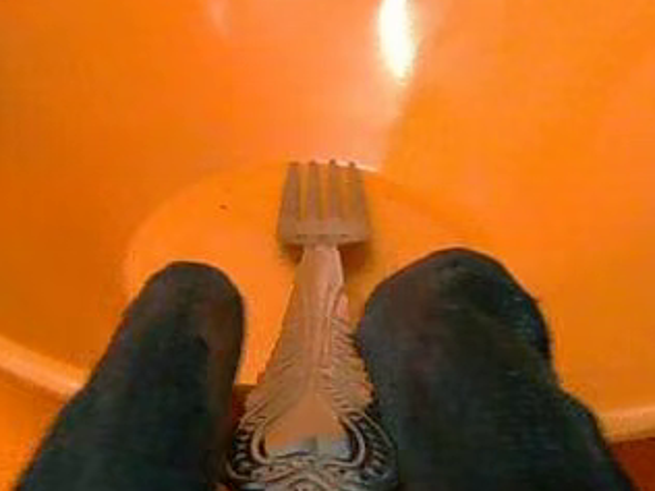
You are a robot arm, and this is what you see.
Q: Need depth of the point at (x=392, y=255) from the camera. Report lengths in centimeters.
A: It's roughly 21.2 centimeters from the lens.
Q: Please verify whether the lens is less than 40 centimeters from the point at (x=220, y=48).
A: yes
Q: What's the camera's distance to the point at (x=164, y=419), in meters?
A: Approximately 0.068 meters.
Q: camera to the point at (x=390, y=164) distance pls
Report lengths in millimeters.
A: Maybe 239 millimeters.
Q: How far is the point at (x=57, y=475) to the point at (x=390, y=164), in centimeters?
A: I get 18.4 centimeters.
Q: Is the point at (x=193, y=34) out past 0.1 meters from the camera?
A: yes
